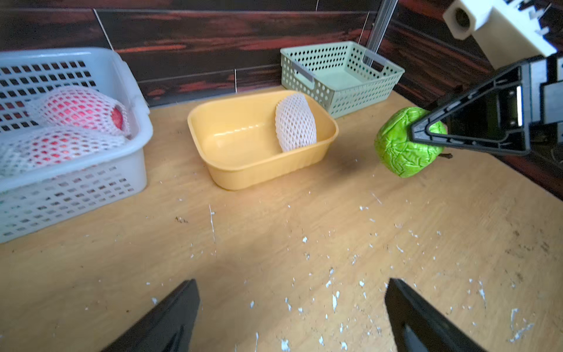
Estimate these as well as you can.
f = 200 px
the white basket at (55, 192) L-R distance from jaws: left: 245 millimetres
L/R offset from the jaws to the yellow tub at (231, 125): left: 110 millimetres
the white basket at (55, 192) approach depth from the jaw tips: 117 millimetres
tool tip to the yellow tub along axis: 326 millimetres
